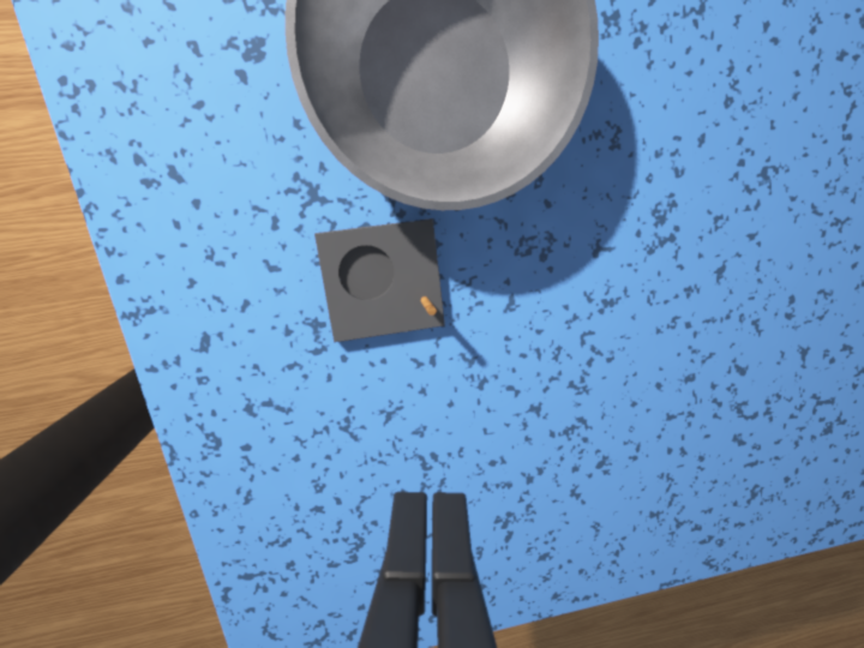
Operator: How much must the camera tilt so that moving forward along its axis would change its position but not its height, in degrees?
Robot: About 74 deg
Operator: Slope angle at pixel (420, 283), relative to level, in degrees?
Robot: About 0 deg
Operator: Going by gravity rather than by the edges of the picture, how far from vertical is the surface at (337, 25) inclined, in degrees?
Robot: About 41 deg
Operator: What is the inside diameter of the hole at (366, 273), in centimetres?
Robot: About 3.7 centimeters
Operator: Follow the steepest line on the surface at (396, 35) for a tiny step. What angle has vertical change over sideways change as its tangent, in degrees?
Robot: About 0 deg
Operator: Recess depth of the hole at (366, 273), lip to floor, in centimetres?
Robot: About 0.6 centimeters
